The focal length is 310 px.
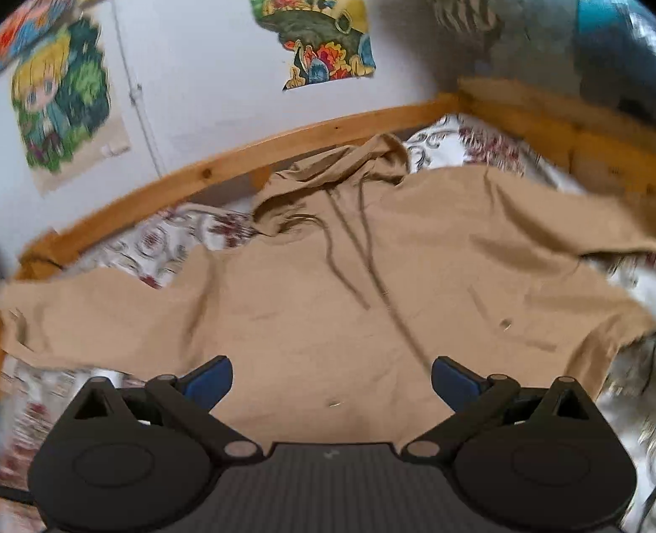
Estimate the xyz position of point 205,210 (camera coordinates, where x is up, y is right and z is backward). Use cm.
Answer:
(11.5, -24.8, -59.2)

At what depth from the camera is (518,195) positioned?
44.0 cm

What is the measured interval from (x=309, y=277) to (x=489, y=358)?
281 mm

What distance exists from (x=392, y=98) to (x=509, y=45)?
34.0 centimetres

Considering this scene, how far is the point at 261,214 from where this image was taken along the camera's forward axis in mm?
540

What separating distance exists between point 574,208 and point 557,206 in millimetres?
34

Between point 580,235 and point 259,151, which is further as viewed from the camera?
point 259,151

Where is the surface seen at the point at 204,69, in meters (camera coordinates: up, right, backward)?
(0.414, -0.257, -0.518)

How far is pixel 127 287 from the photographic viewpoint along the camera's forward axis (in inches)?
15.13

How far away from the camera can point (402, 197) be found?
0.52 metres

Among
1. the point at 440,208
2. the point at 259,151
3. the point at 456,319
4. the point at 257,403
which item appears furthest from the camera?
the point at 259,151

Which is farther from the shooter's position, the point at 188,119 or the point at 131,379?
the point at 188,119

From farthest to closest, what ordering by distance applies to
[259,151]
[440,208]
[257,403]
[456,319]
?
[259,151] → [440,208] → [456,319] → [257,403]

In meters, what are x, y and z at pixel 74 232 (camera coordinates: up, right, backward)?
(0.081, -0.534, -0.491)

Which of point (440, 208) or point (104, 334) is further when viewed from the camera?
point (440, 208)

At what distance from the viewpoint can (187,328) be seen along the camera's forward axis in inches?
14.82

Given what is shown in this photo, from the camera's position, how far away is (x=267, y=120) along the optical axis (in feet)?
2.04

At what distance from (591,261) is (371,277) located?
0.34 metres

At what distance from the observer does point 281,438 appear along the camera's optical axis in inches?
11.45

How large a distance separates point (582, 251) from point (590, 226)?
6.5cm

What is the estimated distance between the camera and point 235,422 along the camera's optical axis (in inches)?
12.13

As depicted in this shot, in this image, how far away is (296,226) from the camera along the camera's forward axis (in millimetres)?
537

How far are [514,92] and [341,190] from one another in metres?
0.47
